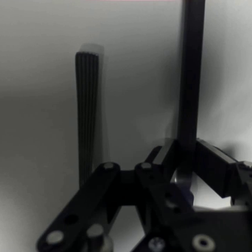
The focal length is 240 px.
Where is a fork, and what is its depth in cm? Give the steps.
Pixel: (191, 70)
Opposite edges: (180, 75), (200, 76)
Size in the image = √((200 − 180)² + (76 − 75)²) = 20 px
Real size ≈ 1.2 cm
Depth = focal length × real size / size in the image = 240 × 1.2 / 20 = 14.4 cm
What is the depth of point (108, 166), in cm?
12.6
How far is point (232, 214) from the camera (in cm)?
9.0
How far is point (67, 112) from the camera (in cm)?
15.5
